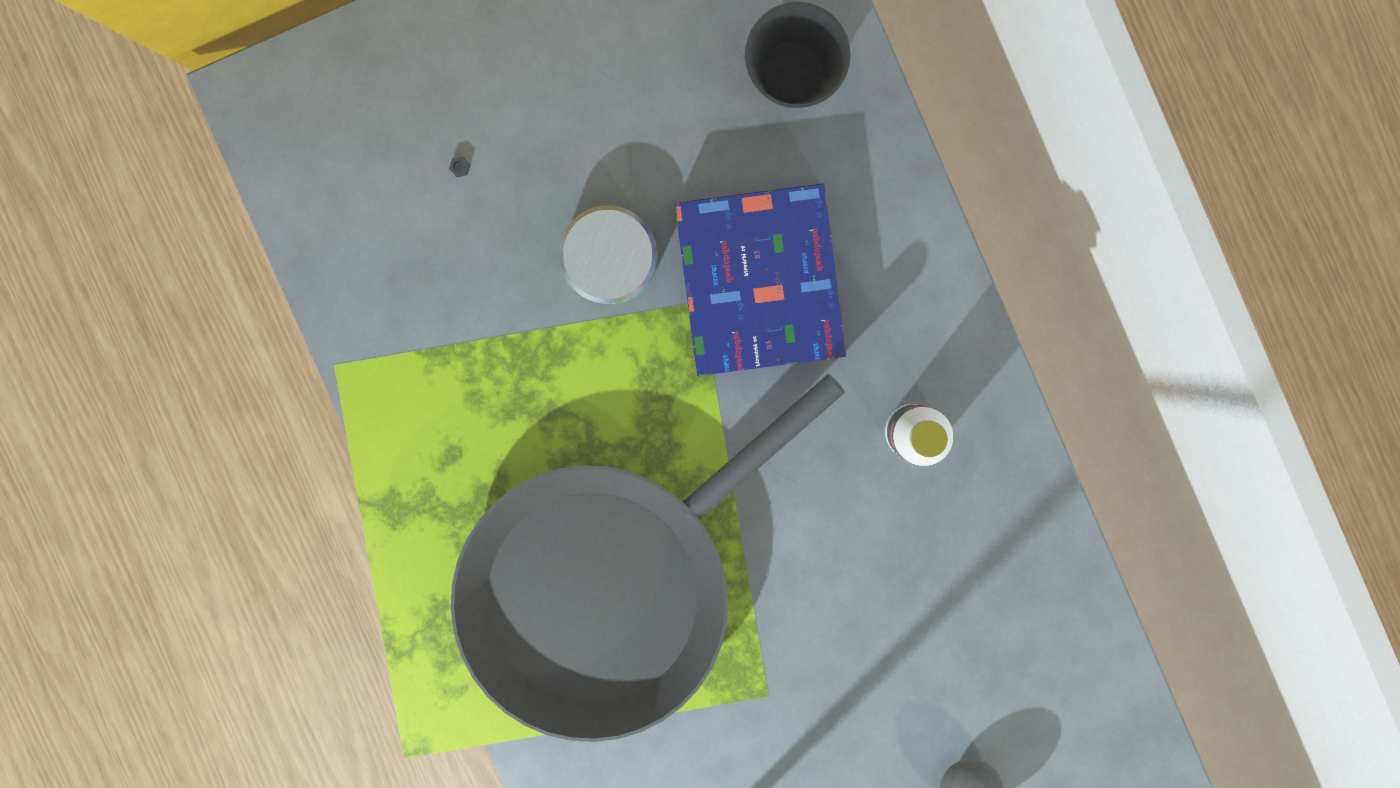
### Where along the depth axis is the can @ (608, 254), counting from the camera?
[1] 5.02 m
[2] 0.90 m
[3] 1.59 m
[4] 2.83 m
[3]

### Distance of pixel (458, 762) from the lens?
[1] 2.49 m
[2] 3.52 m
[1]

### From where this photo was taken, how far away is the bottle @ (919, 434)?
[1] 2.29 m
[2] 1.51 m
[2]

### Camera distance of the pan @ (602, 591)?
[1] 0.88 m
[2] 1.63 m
[2]

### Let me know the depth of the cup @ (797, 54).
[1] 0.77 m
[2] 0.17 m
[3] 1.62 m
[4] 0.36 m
[3]

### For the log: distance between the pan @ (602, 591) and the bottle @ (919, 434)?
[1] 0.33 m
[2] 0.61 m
[1]

